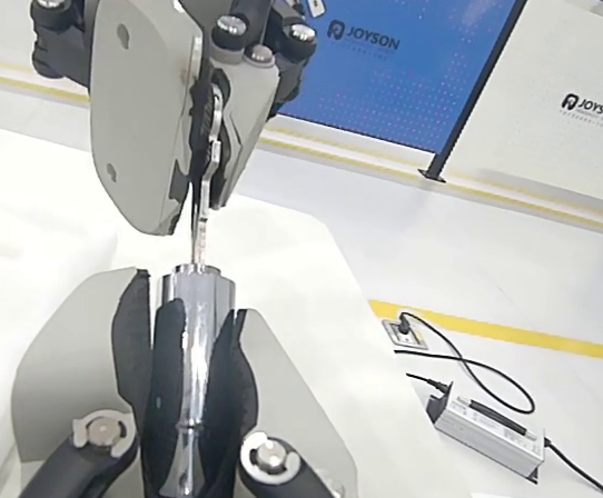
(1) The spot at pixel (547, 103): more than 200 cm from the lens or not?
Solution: yep
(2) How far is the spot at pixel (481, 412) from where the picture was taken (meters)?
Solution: It's 1.372 m away.
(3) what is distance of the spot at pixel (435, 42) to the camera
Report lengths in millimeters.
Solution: Depth: 3194 mm.
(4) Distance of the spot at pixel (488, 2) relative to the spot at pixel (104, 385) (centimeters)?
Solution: That's roughly 347.7 cm.
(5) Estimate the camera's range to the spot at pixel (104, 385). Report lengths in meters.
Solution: I'd say 0.090 m.
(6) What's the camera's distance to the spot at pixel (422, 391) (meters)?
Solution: It's 1.482 m away.
